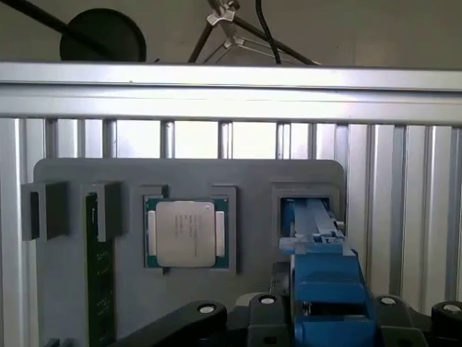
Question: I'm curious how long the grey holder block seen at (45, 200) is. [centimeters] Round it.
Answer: Probably 3 cm.

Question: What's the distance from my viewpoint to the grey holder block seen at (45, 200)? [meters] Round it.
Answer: It's 0.22 m away.

